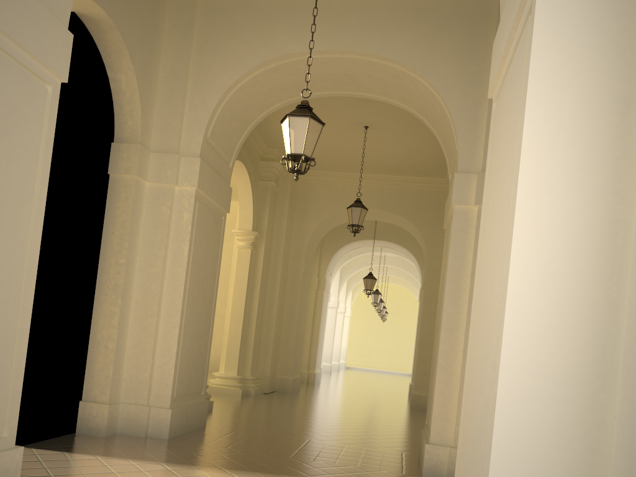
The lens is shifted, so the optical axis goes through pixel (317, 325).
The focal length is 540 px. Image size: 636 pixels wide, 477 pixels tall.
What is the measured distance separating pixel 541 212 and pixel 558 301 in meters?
0.45

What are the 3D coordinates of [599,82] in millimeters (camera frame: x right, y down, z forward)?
(1379, -1190, 2670)

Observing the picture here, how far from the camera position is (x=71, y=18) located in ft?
21.1

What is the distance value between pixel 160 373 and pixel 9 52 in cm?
452

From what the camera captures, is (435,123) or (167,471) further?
(435,123)

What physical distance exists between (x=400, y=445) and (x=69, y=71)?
7.18m

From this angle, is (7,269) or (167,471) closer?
(7,269)

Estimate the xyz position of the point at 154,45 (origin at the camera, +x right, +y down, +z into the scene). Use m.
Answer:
(-2.27, -3.90, 7.59)

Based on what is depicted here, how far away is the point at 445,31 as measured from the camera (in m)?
7.31

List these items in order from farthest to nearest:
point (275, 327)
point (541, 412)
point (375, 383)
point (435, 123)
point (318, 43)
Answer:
point (375, 383) > point (275, 327) > point (435, 123) > point (318, 43) > point (541, 412)

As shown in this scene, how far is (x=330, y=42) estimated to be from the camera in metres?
7.55

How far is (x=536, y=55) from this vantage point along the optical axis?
107 inches

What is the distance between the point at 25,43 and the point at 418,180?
12677mm

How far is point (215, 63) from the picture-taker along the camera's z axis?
7.79m

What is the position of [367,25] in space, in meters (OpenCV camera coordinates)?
(0.69, -4.12, 7.47)

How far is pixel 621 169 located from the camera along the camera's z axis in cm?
263

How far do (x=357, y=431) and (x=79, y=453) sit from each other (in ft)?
17.1

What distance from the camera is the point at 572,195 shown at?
2.66 m

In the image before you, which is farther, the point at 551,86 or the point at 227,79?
the point at 227,79

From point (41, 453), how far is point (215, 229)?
13.8 feet

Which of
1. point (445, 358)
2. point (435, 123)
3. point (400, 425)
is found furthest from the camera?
point (400, 425)

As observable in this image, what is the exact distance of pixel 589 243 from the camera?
2.64 metres

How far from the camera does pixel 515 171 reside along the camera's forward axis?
2.80 m
